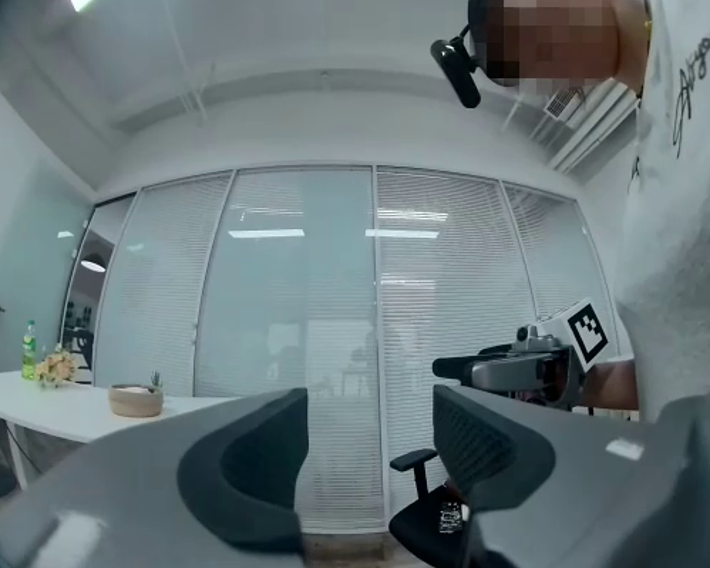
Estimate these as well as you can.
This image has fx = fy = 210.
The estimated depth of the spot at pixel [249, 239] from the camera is 134.1 centimetres.
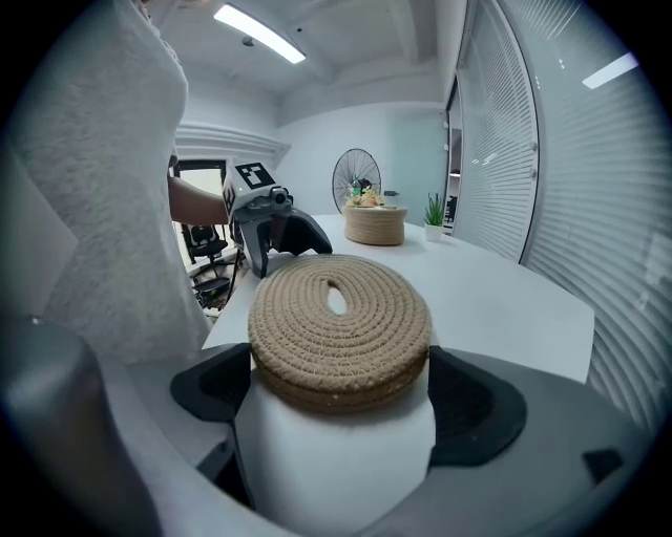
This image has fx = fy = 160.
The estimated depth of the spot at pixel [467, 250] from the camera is 36.0 centimetres.
